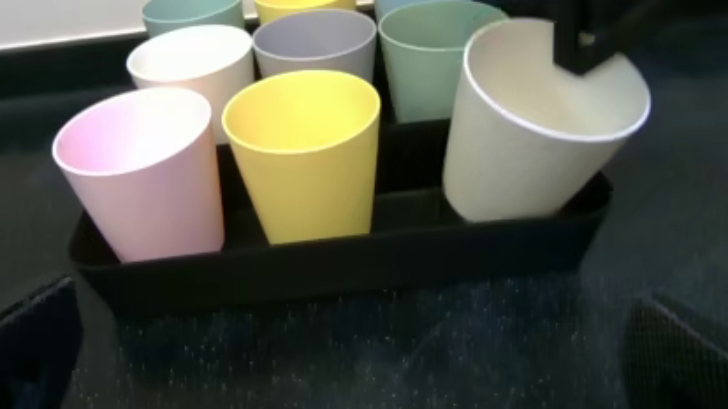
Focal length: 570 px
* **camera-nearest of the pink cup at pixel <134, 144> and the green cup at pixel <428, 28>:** The pink cup
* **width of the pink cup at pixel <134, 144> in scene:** 7 cm
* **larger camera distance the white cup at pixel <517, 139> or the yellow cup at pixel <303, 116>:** The yellow cup
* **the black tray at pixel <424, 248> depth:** 27 cm
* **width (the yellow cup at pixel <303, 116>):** 6 cm
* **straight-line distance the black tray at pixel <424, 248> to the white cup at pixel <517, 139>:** 7 cm
